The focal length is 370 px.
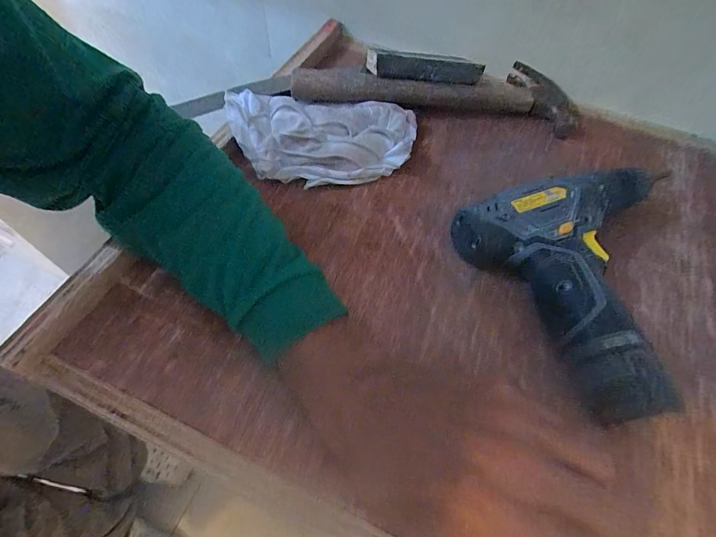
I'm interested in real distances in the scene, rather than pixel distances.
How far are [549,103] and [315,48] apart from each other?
1.027ft

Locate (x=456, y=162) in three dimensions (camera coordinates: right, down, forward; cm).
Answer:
(10.9, -11.7, 40.4)

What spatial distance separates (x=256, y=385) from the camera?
255 mm

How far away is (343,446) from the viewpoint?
20.6 centimetres

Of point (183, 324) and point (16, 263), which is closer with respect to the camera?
point (183, 324)

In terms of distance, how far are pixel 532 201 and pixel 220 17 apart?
544mm

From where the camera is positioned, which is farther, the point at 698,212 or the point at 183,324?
the point at 698,212

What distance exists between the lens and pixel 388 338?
27.9cm

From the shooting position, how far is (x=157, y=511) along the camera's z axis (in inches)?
35.94

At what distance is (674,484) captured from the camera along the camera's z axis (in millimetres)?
238

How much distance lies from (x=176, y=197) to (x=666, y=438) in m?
0.372

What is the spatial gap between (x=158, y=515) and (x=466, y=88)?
1140 millimetres

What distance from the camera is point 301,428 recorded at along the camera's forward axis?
0.241 metres

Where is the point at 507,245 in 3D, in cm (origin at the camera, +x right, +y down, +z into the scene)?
(12.2, -1.9, 29.8)

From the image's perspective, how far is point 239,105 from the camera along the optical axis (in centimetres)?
33.5

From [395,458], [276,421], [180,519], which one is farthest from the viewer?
[180,519]

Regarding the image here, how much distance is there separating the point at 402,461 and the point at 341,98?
36.3cm

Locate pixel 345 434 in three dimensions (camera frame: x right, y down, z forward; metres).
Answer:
(-0.007, 0.093, 0.204)

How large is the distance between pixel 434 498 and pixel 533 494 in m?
0.045

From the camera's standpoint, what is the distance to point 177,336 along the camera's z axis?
27.2 cm

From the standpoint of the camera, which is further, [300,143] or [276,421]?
[300,143]

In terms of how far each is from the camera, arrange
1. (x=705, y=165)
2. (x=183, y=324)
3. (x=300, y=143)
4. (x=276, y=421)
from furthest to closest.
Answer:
(x=705, y=165)
(x=300, y=143)
(x=183, y=324)
(x=276, y=421)

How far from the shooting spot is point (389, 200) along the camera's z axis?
1.162ft
